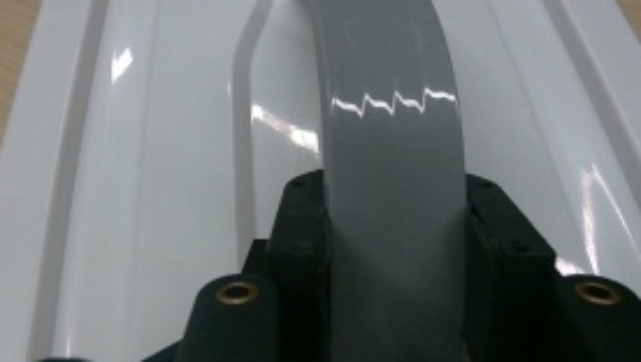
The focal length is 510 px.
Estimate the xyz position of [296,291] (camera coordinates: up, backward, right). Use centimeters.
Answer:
(-1.7, -7.8, -0.4)

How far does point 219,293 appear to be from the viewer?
2.86 inches

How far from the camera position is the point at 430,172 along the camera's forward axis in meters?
0.090

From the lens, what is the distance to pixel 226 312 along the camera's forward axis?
0.068m

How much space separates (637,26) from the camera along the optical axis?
0.310 m

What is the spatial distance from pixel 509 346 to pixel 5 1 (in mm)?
408

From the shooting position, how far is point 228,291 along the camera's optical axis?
0.074 m

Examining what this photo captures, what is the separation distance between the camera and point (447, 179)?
90 millimetres

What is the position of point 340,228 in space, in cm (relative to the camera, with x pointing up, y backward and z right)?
(-0.8, -9.0, 0.4)

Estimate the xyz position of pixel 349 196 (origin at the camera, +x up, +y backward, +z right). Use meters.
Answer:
(-0.003, -0.090, 0.005)

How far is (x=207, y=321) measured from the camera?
6.6 cm

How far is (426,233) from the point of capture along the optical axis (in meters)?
0.090

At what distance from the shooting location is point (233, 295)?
7.4 cm

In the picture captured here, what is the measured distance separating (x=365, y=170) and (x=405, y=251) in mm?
16
